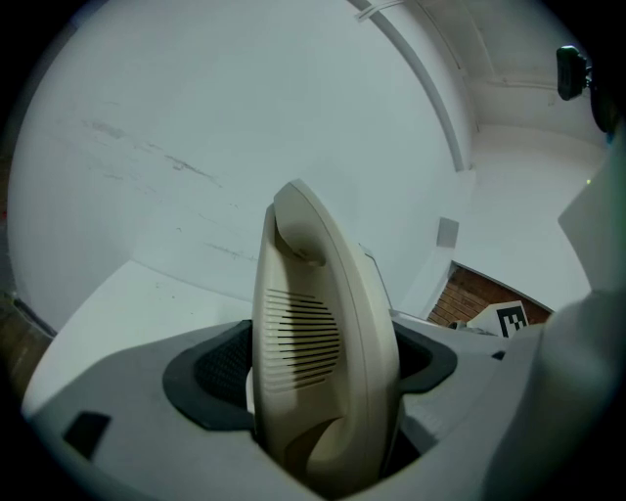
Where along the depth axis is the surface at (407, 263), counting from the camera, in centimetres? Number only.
83.0
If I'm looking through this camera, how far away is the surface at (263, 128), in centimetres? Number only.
29.9
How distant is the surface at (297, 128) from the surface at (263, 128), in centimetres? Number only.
9.3
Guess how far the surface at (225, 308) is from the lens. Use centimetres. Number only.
35.6
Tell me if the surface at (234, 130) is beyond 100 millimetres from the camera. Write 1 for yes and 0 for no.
1
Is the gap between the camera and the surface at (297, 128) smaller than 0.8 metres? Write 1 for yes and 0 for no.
1
